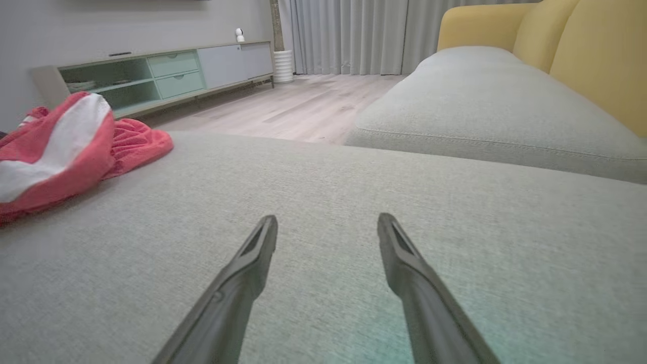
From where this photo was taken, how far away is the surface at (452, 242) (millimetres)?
163 mm
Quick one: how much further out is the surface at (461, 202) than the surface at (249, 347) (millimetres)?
83 mm
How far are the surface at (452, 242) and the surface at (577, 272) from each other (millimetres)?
68 mm
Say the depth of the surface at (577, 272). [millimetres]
138 mm
